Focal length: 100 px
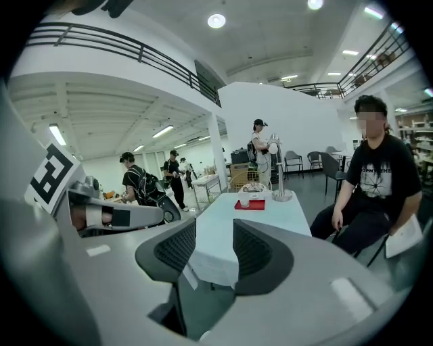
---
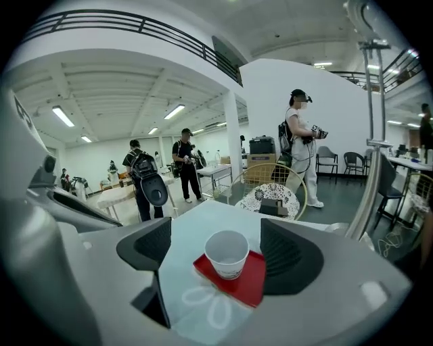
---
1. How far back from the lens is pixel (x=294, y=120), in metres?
Roughly 0.92 m.
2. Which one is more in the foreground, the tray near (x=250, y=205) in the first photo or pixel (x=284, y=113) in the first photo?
It's the tray near (x=250, y=205) in the first photo.
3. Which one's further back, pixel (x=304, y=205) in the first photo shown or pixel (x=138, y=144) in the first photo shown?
Pixel (x=138, y=144) in the first photo shown sits farther back.
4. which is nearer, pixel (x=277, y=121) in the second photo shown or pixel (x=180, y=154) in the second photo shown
pixel (x=180, y=154) in the second photo shown
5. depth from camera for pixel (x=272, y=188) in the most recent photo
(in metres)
0.71 m, roughly.
